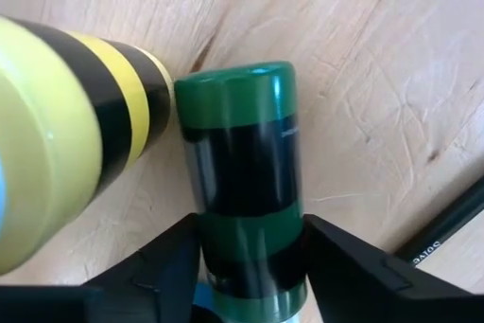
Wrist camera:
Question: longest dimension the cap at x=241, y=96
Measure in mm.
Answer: Looks like 32 mm.

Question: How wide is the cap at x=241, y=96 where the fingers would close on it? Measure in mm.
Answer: Maybe 14 mm.

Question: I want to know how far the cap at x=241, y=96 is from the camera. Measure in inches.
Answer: Roughly 2.9 in.

